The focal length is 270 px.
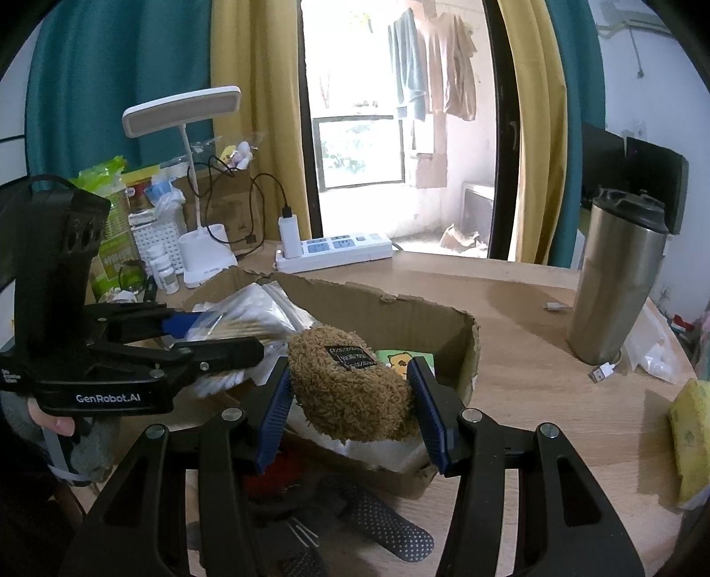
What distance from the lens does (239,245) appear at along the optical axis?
0.524m

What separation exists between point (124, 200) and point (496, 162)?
4.170 feet

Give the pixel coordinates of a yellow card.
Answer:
[402,357]

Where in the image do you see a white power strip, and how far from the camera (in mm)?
(333, 251), 425 mm

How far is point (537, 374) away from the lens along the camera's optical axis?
0.675ft

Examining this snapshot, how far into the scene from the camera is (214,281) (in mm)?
277

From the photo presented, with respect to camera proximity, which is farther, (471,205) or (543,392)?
(471,205)

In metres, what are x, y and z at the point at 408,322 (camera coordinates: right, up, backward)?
(0.046, -0.026, -0.218)

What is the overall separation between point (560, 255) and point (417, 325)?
37.10 inches

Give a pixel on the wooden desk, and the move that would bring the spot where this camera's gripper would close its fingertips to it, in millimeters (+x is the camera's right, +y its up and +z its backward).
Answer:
[533,400], offset (156, -58, -55)

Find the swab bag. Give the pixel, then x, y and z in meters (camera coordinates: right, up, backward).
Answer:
(253, 311), at (-0.059, -0.013, -0.159)

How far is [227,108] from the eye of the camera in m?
0.269

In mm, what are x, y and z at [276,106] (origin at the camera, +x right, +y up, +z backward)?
(-158, 392, -474)

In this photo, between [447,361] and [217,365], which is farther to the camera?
[447,361]

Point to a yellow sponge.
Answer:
[692, 440]

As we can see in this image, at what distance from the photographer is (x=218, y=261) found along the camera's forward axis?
0.452 meters

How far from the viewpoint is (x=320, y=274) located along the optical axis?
0.422 metres

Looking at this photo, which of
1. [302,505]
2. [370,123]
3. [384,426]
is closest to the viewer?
[384,426]

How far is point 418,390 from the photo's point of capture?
0.320 feet

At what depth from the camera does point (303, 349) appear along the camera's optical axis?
0.112 metres

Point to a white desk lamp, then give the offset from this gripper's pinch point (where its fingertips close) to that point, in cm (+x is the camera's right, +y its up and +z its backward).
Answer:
(200, 258), offset (-26.8, 9.4, -30.3)

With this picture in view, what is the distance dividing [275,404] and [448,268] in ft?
1.216

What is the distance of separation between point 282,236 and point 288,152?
262mm
